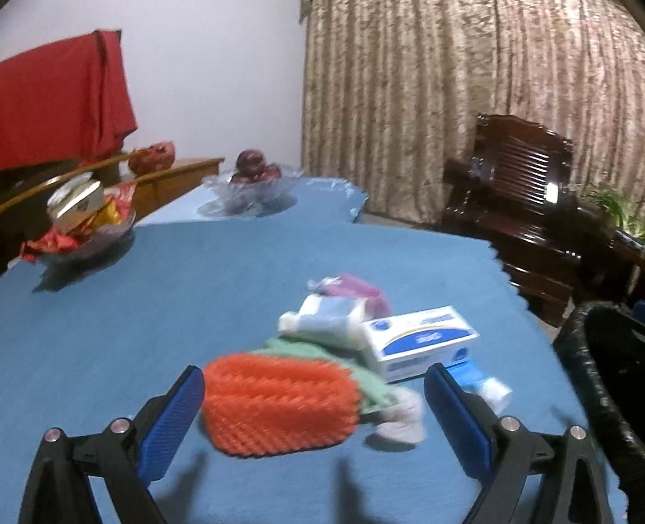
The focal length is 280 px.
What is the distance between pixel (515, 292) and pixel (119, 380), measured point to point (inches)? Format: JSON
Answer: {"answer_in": 21.7}
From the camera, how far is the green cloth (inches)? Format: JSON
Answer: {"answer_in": 9.6}
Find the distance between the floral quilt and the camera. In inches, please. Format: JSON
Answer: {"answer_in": null}
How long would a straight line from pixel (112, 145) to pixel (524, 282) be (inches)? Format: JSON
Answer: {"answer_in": 77.5}
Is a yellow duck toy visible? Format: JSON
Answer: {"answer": false}
